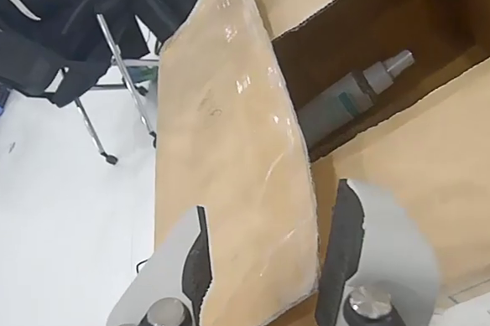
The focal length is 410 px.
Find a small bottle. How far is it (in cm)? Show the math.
Position in the image: (351, 97)
Endpoints: (344, 76), (367, 110)
Apparent size = √((367 − 344)² + (110 − 76)²) = 41 px
True size ≈ 3.6 cm
Depth = focal length × true size ÷ apparent size = 410 × 3.6 ÷ 41 = 36.0 cm
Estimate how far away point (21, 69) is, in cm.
171.5
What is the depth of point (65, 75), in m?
1.81
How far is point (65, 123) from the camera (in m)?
2.98
